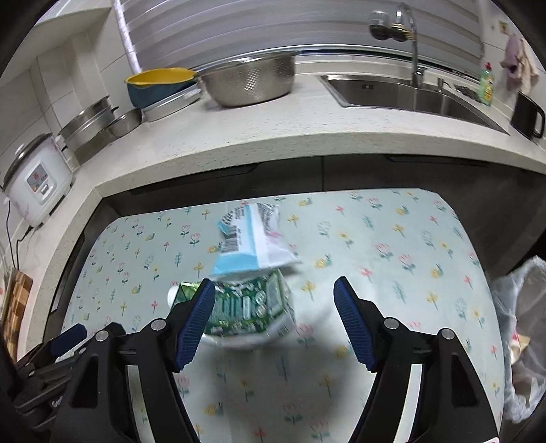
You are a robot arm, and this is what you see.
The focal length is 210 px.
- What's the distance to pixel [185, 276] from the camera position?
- 25cm
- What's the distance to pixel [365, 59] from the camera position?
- 57cm
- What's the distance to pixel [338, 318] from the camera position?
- 18cm
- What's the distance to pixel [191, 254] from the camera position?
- 27cm
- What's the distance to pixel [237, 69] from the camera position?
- 35cm
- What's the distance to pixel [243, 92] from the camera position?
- 40cm
